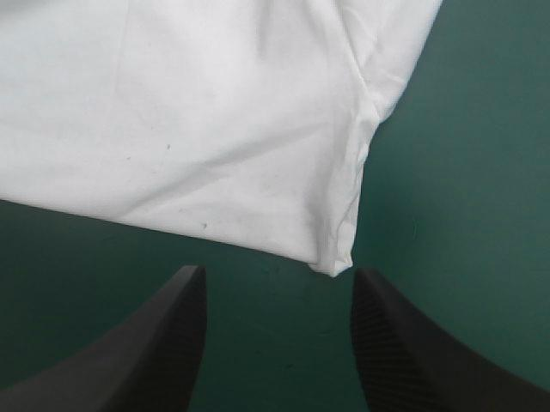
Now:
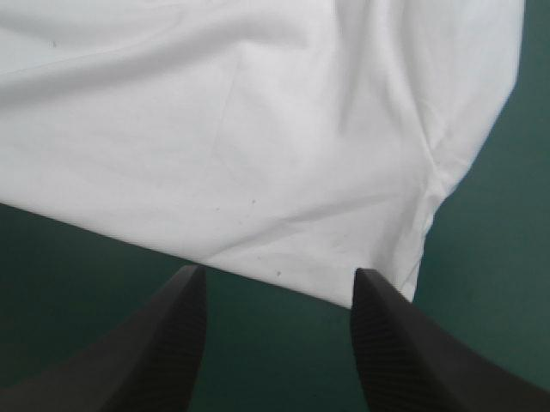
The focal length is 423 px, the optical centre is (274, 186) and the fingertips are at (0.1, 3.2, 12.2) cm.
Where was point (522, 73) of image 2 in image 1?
out of view
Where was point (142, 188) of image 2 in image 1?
[37, 141]
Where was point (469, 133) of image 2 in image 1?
[402, 44]
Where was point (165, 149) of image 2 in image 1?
[59, 93]
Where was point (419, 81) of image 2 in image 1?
out of view
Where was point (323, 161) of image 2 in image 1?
[242, 93]
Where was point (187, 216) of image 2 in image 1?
[93, 170]
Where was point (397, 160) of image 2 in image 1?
[324, 83]
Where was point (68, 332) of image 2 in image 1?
out of view
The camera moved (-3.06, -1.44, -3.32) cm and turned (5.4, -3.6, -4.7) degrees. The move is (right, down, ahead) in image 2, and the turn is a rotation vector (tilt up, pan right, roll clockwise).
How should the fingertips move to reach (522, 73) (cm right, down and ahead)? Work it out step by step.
Same point in image 1: out of view, so can't triangulate
Depth by eye ~ 24.1 cm
Right of the camera = (x - centre x) * depth / focal length = (522 - 274) * 24.1 / 423 = 14.1 cm
Down from the camera = (y - centre y) * depth / focal length = (73 - 186) * 24.1 / 423 = -6.4 cm
Offset = (right, down, depth) - fingertips = (14.1, -6.4, 24.1) - (0.1, 3.2, 12.2) = (14.0, -9.6, 11.9) cm
Is that point where the fingertips would close? no
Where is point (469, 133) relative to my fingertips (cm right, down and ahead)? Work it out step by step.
Same point in image 1: (402, 44)
Lens distortion: small
Without the rotation = (402, 44) rotated by (-5.4, 3.6, 4.7) degrees = (438, 96)
Parallax in y = 96 - 133 = -37 px
Pixels from centre = 96 - 186 = -90 px
Depth = (focal length * move down - pixels from centre * move ahead) / parallax = (423 * (-1.44) - (-90) * (-3.32)) / (-37) = (-609.12 - 298.8) / (-37) = -907.92 / (-37) = 24.5 cm
Right of the camera = (x - centre x) * depth / focal length = (469 - 274) * 24.5 / 423 = 11.3 cm
Down from the camera = (y - centre y) * depth / focal length = (133 - 186) * 24.5 / 423 = -3.1 cm
Offset = (right, down, depth) - fingertips = (11.3, -3.1, 24.5) - (0.1, 3.2, 12.2) = (11.2, -6.3, 12.3) cm
Is that point where the fingertips would close? no
